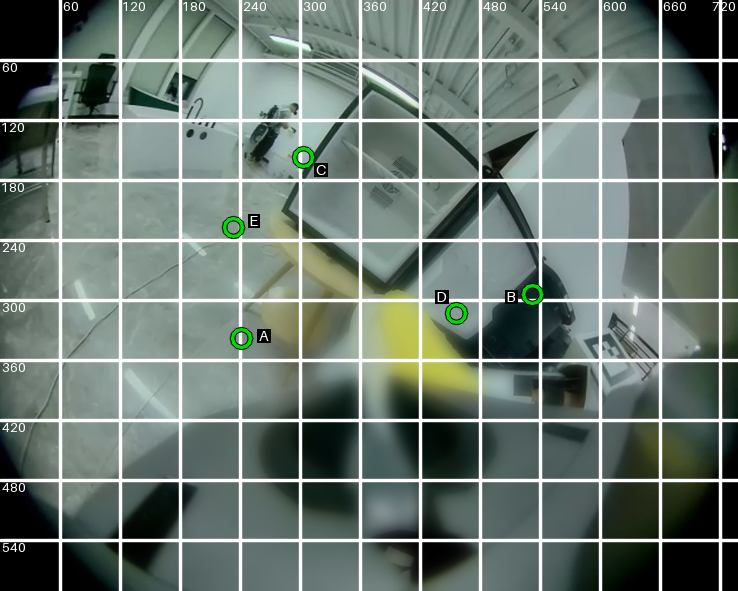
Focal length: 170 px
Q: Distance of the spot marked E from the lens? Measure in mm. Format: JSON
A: {"estimate_mm": 1287}
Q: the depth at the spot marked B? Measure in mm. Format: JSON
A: {"estimate_mm": 708}
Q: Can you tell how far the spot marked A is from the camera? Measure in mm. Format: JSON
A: {"estimate_mm": 807}
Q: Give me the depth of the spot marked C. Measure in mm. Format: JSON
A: {"estimate_mm": 2968}
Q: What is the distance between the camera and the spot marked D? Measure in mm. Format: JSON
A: {"estimate_mm": 576}
